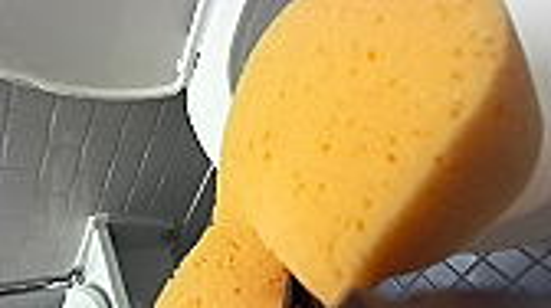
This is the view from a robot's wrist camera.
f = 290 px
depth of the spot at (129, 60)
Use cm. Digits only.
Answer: 43.1
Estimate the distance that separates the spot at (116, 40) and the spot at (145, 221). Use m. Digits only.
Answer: 0.685
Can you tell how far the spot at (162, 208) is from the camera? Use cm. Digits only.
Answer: 98.1
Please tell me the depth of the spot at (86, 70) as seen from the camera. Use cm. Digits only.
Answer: 41.0
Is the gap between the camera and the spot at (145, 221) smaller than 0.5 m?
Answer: No
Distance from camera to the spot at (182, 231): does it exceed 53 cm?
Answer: Yes
